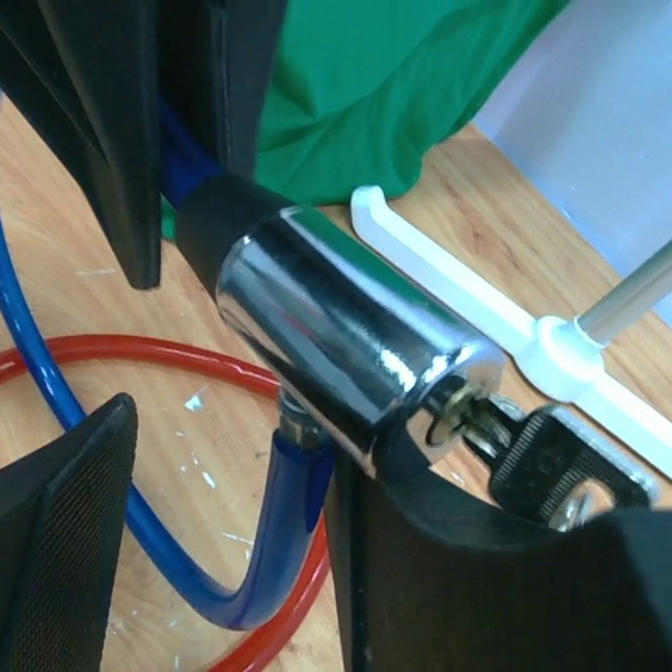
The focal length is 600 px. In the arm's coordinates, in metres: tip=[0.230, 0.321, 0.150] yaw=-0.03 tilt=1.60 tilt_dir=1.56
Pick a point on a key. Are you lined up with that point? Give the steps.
Key: pixel (560, 469)
Where the gripper would land if lowered vertically: (109, 586)
Offset right in the image ~ 0.020 m
Offset up in the image ~ -0.048 m, ignoring height (the point only appears above the landing spot because of the viewpoint)
Image right, in the arm's axes = (cos(yaw), sin(yaw)) = (cos(-0.03), sin(-0.03)) = (1.000, -0.030)
Image up, in the arm's axes = (-sin(yaw), cos(yaw)) = (0.030, 1.000)
Move = offset right * image right + offset up * image up = 0.020 * (1.000, -0.030) + (-0.048) * (0.030, 1.000) = (0.019, -0.049) m
Target = tip + move = (0.230, 0.321) + (0.019, -0.049) = (0.249, 0.272) m
Length of the move = sqrt(0.019**2 + (-0.049)**2) = 0.053 m
Lined up (within 0.02 m)? 0.053 >= 0.02, so no
